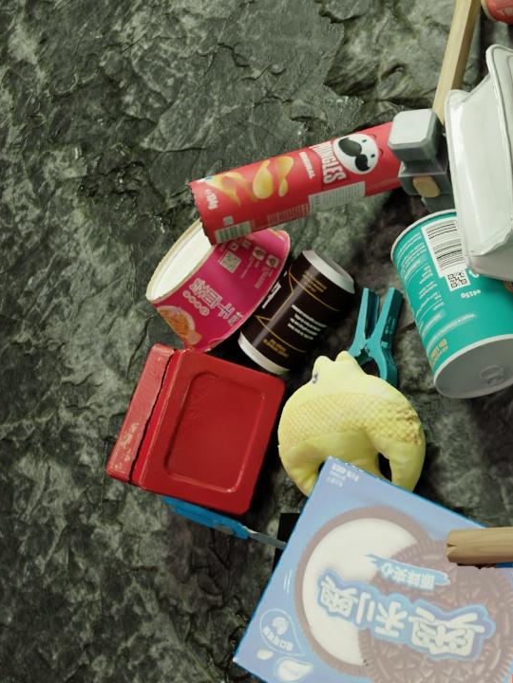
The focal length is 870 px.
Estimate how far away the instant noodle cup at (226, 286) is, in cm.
98.2
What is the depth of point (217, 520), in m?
0.928
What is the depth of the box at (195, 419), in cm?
93.7
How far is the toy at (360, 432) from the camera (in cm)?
85.1
